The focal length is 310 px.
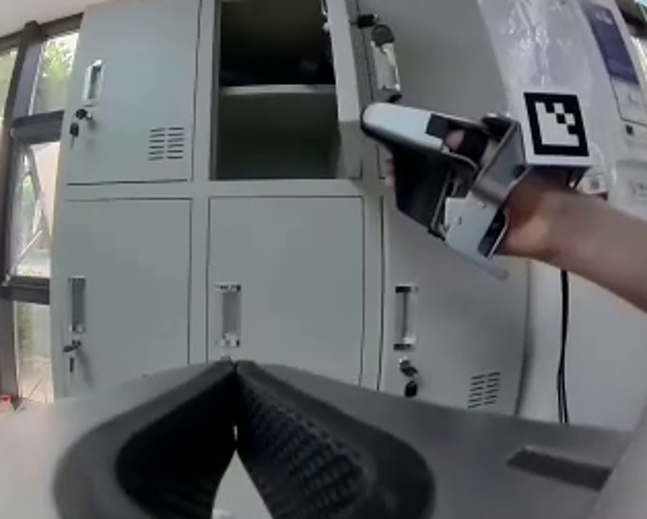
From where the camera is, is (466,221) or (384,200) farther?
(384,200)

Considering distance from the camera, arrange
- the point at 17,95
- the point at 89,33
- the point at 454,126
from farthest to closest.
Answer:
the point at 17,95
the point at 89,33
the point at 454,126

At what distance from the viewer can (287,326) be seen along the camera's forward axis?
523 mm

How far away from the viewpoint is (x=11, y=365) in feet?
3.469

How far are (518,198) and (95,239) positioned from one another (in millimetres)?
607

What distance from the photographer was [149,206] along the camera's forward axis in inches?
18.87

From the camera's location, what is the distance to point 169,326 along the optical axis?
1.617 feet

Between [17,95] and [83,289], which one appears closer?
[83,289]

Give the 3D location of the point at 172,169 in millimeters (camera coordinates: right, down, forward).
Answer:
(-260, -156, 484)

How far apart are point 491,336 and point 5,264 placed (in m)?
1.883

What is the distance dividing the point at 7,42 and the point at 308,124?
202.5 centimetres

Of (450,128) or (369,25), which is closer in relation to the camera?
(450,128)

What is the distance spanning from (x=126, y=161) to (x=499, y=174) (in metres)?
0.554

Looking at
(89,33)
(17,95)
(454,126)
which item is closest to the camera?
(454,126)

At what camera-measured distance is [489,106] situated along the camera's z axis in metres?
0.573

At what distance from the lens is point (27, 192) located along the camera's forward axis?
3.569ft

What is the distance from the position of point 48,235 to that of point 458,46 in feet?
5.766

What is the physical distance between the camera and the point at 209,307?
19.78 inches

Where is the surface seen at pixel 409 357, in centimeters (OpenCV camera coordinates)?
(14.9, 16.7, 55.1)

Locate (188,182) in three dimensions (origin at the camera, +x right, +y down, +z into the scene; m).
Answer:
(-0.229, -0.132, 0.489)

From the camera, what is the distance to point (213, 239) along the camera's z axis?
49.9 cm

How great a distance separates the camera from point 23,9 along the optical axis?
81.1cm

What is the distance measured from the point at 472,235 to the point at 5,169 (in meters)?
1.852
